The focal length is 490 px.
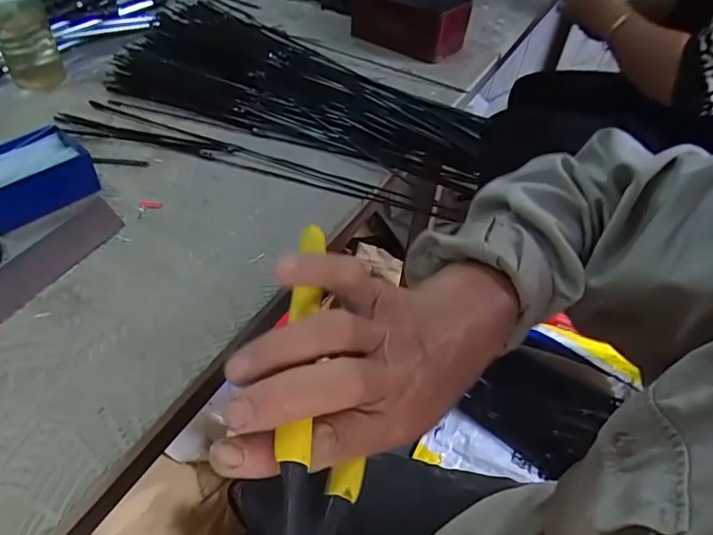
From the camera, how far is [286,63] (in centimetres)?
67.7

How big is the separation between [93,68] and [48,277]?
44.4cm

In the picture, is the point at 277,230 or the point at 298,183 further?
the point at 298,183

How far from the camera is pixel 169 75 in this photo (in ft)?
2.217

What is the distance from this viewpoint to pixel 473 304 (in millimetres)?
268

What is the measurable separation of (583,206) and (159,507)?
0.959 metres

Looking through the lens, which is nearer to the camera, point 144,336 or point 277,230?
point 144,336

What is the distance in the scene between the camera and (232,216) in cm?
49.0

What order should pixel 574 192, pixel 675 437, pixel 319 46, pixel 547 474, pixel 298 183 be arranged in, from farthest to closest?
pixel 547 474 > pixel 319 46 > pixel 298 183 > pixel 574 192 > pixel 675 437

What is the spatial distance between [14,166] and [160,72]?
280 mm

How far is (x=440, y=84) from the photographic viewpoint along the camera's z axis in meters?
0.712

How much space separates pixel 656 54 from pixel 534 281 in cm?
70.0

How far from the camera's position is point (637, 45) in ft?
2.573

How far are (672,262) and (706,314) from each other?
1.26 inches

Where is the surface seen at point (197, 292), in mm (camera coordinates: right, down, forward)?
(-139, 22, 418)

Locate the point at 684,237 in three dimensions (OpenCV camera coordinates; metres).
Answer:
(0.183, -0.017, 0.294)

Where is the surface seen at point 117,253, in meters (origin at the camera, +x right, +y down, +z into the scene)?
(-0.225, -0.013, 0.444)

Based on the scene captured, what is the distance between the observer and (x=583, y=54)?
1.546 m

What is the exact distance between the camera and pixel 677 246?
11.55 inches

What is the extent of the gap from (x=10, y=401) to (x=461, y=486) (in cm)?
41.7

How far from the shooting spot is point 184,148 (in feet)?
1.895

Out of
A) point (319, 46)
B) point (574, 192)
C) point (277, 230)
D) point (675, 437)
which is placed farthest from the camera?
point (319, 46)

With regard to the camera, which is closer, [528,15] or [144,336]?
[144,336]
